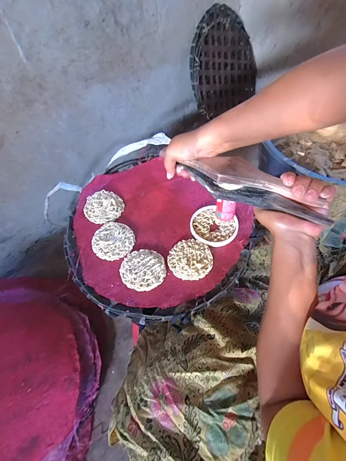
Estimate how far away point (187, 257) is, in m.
0.395
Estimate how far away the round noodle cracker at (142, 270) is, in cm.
39.2
